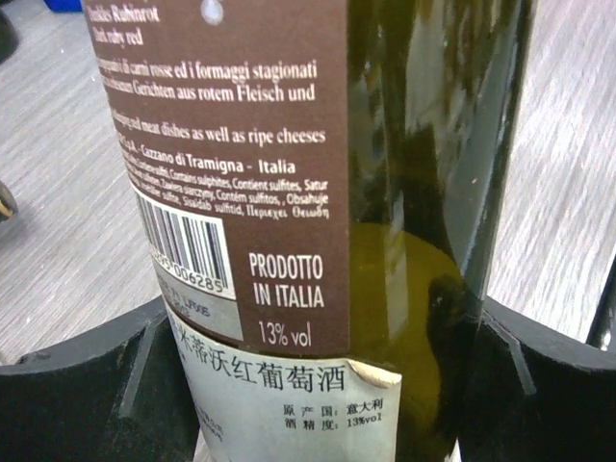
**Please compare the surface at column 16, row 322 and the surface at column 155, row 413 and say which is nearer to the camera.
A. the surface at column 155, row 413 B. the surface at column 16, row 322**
A. the surface at column 155, row 413

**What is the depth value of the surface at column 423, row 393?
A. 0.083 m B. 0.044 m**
A. 0.083 m

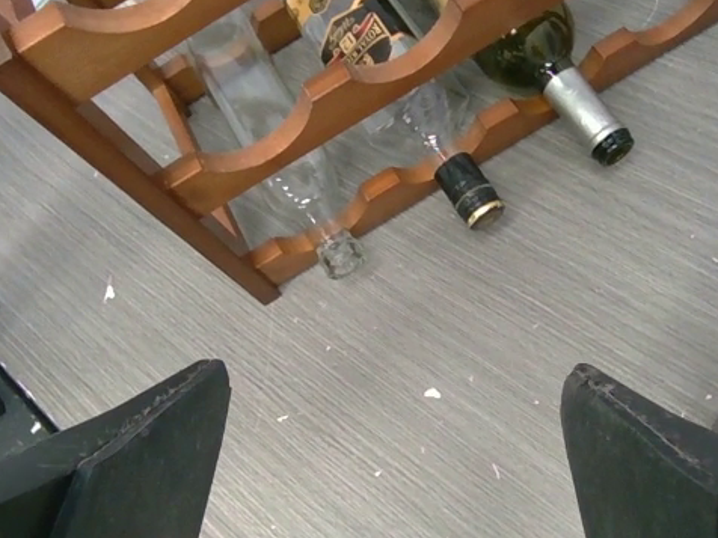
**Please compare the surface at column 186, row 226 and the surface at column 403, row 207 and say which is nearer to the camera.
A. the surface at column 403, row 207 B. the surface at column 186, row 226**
B. the surface at column 186, row 226

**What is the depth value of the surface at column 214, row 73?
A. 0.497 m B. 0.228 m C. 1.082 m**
A. 0.497 m

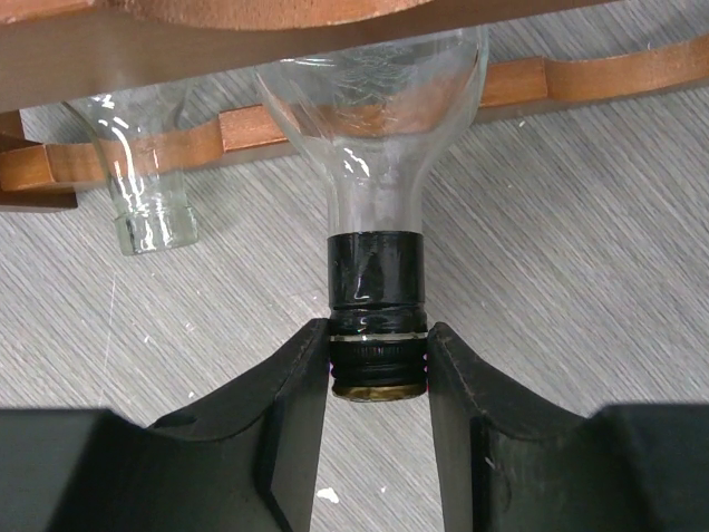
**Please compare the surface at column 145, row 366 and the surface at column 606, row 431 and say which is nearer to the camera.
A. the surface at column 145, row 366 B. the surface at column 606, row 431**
B. the surface at column 606, row 431

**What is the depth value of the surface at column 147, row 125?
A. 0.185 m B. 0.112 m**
A. 0.185 m

